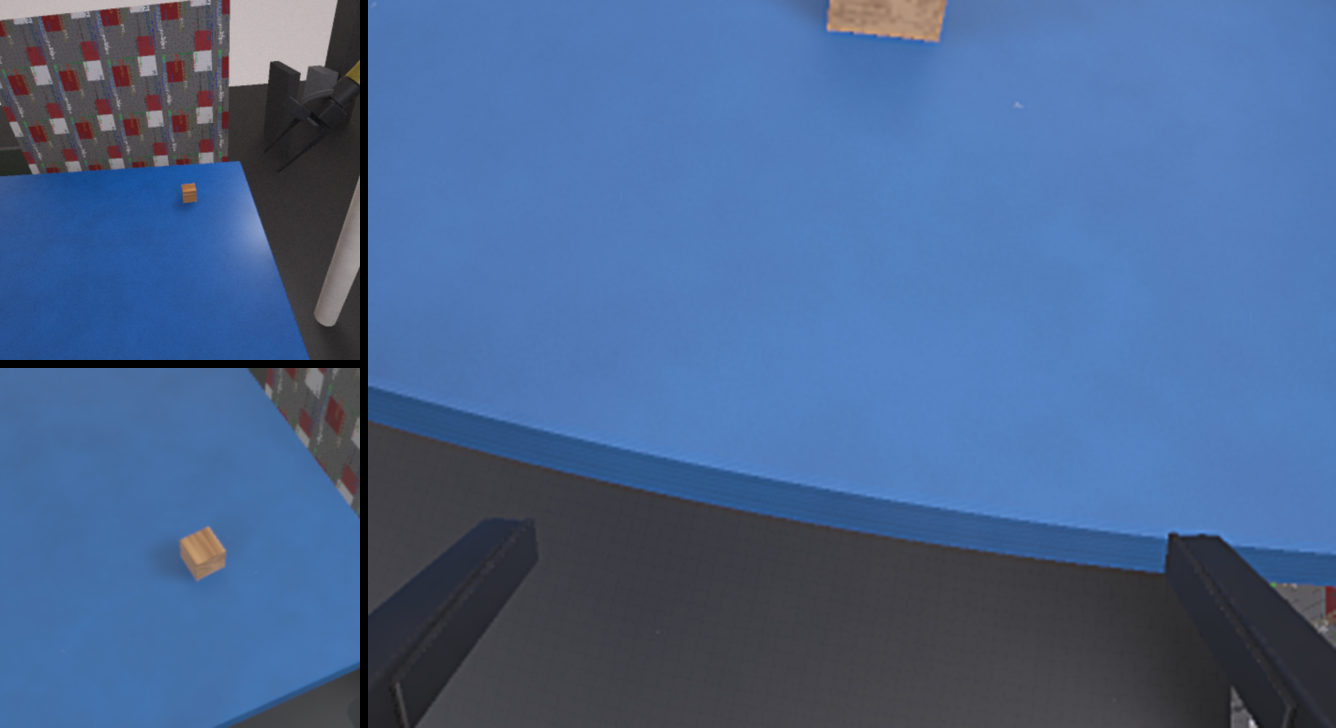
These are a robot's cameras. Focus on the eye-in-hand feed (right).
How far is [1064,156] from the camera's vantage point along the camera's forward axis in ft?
0.819

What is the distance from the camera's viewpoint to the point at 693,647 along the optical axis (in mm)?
1006

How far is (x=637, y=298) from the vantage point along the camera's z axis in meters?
0.219

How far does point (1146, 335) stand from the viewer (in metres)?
0.225

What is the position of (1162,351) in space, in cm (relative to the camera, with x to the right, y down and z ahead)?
(7.5, -0.2, 22.4)

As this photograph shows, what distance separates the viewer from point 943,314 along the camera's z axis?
0.224 meters

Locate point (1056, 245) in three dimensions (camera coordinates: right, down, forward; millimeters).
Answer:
(52, -29, 235)

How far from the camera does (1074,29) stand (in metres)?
0.274

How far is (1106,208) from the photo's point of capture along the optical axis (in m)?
0.242

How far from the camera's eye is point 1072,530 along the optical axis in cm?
20.5

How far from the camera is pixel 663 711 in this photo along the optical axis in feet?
3.185

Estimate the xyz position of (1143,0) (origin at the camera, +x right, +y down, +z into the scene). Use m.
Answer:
(0.095, -0.117, 0.284)
